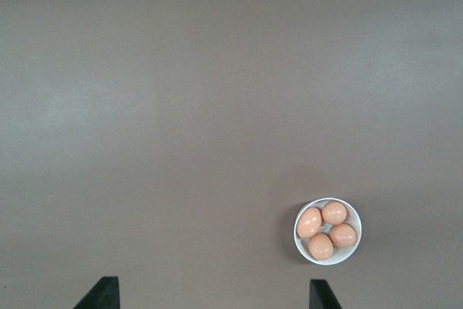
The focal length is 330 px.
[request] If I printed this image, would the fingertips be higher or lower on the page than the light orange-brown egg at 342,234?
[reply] lower
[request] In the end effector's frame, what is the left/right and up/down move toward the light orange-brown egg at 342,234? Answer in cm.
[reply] 19.3 to the right, 10.0 down
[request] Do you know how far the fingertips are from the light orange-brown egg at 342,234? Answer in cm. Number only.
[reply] 44.2
